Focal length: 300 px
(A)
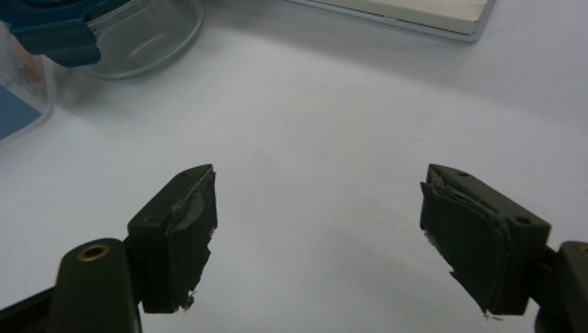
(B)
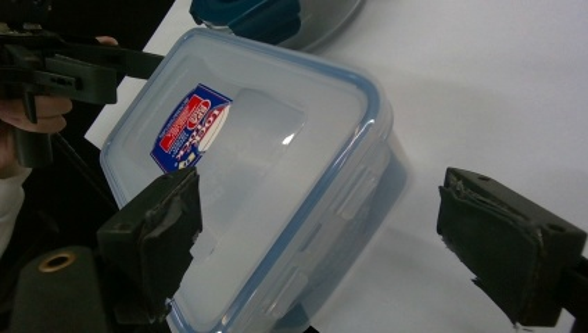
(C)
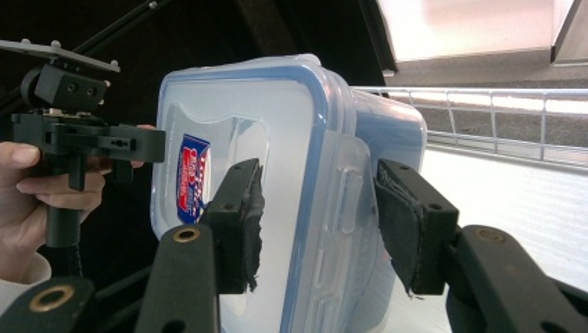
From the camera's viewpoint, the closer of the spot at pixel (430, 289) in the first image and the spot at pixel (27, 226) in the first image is the spot at pixel (430, 289) in the first image.
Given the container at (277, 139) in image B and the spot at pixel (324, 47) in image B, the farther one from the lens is the spot at pixel (324, 47) in image B.
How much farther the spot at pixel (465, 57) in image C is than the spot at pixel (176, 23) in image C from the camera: 33.8 cm.
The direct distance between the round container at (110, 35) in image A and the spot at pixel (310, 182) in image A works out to 15.8 cm.
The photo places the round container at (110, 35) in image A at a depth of 19.1 cm.
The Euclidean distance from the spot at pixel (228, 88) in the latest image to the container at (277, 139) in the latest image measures 6.5 cm.
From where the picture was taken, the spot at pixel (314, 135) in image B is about 11.9 cm away.
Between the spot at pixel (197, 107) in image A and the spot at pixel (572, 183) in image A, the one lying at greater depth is the spot at pixel (197, 107) in image A.
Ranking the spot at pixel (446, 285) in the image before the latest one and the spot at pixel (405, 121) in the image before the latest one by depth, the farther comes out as the spot at pixel (405, 121) in the image before the latest one.
